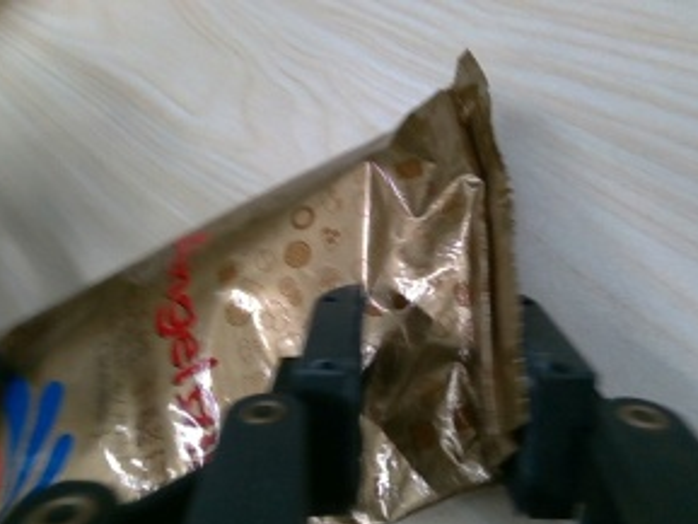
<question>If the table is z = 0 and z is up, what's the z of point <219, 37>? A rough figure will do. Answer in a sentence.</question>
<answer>Point <219, 37> is 0 cm above the table.</answer>
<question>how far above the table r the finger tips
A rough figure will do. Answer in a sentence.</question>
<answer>The fingertips are 2 cm off the table.</answer>
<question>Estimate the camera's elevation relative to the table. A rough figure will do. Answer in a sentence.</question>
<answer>The camera is 13 cm above the table.</answer>
